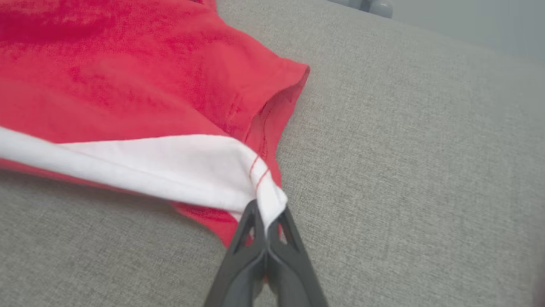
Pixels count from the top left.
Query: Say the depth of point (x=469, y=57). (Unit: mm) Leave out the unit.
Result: 252
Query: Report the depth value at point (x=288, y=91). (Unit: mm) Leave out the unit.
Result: 172
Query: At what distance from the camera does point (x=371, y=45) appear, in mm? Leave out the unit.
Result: 243
